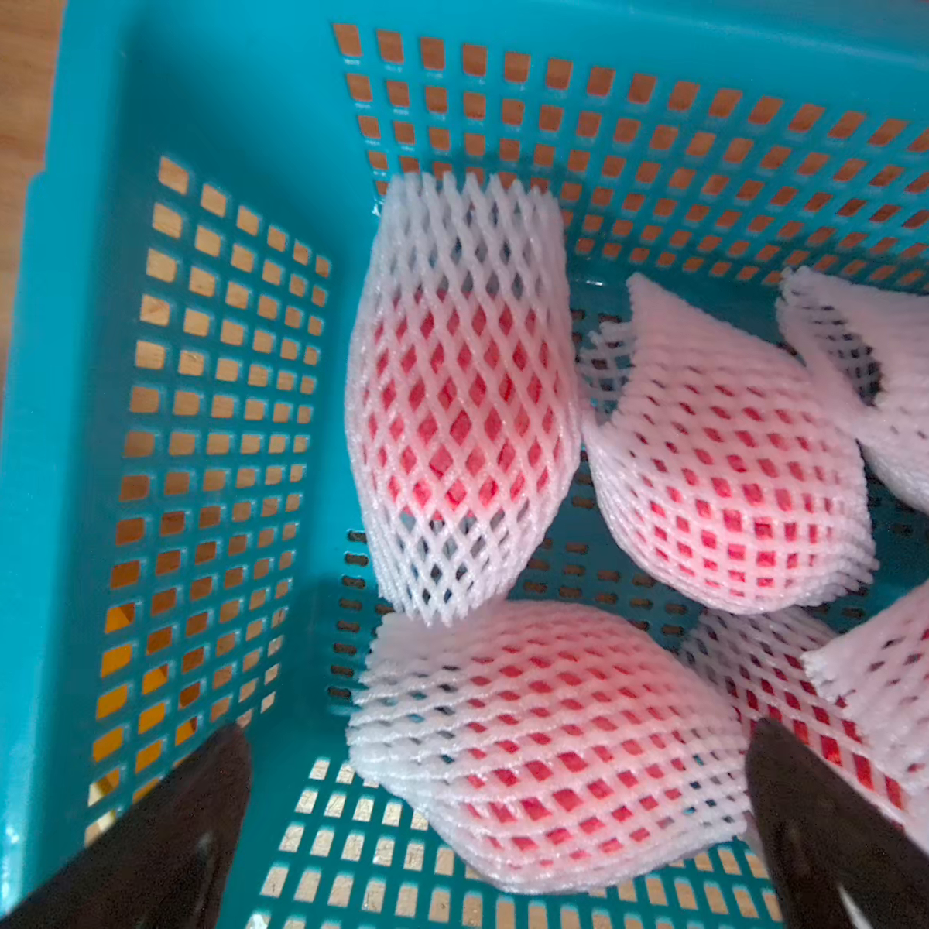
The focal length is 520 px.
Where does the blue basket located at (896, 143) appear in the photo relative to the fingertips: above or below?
above

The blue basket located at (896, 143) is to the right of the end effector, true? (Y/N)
Y

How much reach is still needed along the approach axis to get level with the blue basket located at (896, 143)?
approx. 0.091 m

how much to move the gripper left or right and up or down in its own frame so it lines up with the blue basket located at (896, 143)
right: 0.101 m; up: 0.095 m

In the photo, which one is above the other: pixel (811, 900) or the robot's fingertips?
the robot's fingertips

